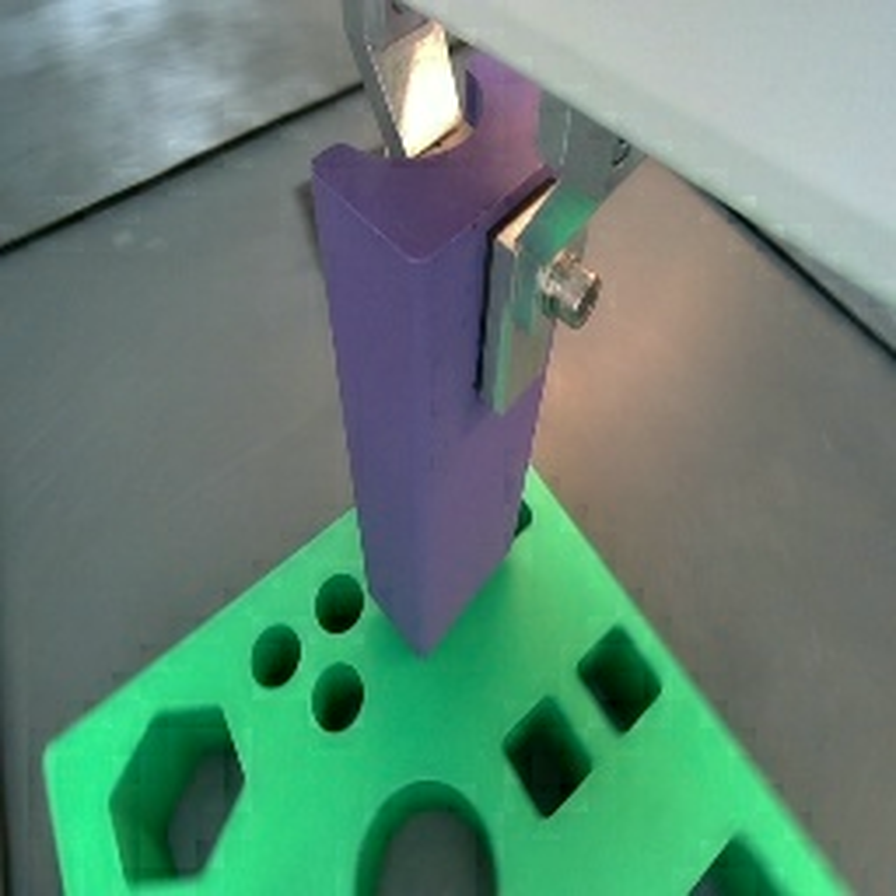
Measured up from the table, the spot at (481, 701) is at two inches.
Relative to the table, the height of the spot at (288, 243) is zero inches.
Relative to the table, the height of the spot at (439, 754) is two inches.
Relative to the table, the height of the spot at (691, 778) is two inches.
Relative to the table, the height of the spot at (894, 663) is zero inches.
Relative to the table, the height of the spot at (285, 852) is two inches.
